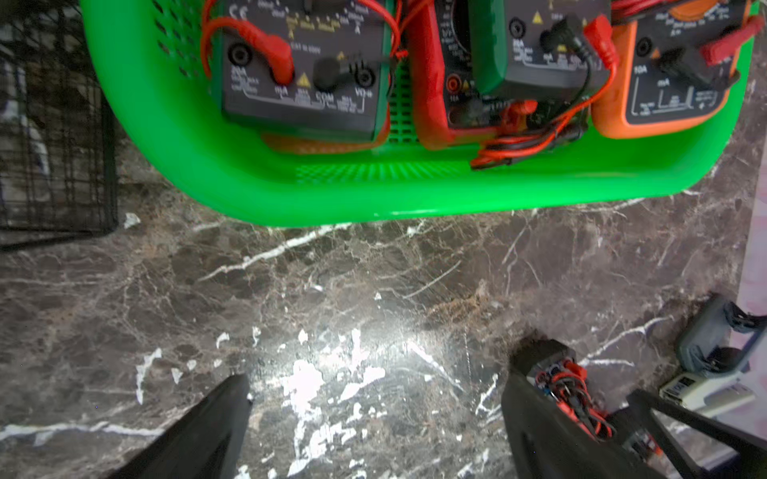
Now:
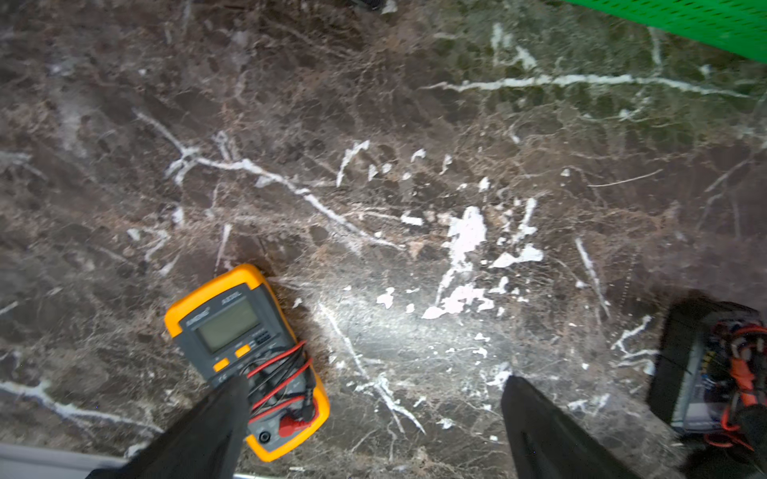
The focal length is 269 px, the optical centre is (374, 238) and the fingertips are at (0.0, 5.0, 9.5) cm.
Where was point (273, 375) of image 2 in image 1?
out of view
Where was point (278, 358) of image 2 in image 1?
out of view
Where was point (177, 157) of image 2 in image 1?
out of view
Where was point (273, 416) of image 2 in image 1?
out of view
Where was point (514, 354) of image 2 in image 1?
[392, 460]
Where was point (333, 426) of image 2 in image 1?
out of view
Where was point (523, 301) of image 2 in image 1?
[382, 414]
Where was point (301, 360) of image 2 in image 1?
out of view
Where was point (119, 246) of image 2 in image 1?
out of view
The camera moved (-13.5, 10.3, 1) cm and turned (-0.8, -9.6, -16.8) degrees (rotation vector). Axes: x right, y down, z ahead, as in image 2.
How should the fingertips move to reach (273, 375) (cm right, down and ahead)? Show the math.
Match in image 1: out of view, so can't triangulate
Estimated depth ~ 20.4 cm
Right of the camera ~ -7.7 cm
Down from the camera ~ 9.7 cm
Offset = (right, down, depth) - fingertips = (-7.7, 9.7, 20.4) - (0.0, 5.0, 9.5) = (-7.7, 4.7, 10.9) cm
Between the fingers? no
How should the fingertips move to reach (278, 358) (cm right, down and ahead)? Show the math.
Match in image 1: out of view, so can't triangulate
Estimated depth ~ 20.6 cm
Right of the camera ~ -7.4 cm
Down from the camera ~ 8.6 cm
Offset = (right, down, depth) - fingertips = (-7.4, 8.6, 20.6) - (0.0, 5.0, 9.5) = (-7.4, 3.6, 11.1) cm
Between the fingers? no
